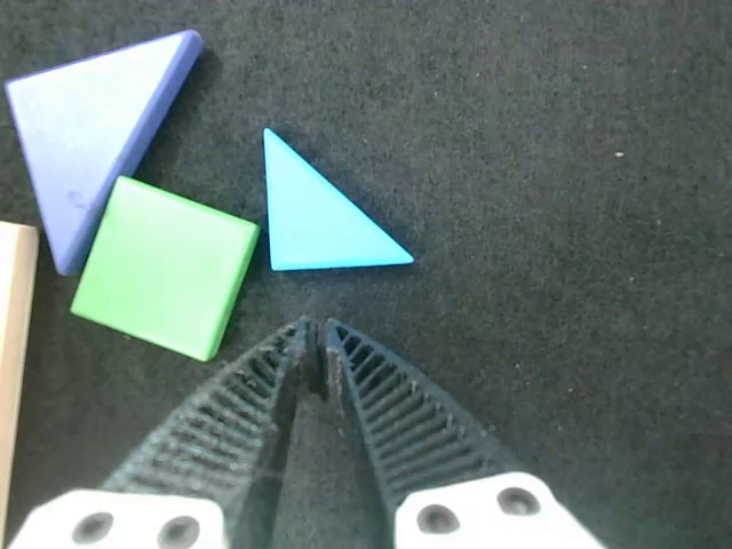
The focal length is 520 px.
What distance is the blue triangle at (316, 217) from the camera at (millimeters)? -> 128 millimeters.
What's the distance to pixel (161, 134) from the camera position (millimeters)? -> 137 millimeters.
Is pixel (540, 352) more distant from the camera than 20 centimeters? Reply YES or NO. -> NO.
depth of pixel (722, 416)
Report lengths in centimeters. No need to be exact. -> 14 centimeters.
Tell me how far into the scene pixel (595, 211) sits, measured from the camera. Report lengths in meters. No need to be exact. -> 0.14 meters.
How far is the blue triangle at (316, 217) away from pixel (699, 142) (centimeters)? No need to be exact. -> 10 centimeters.
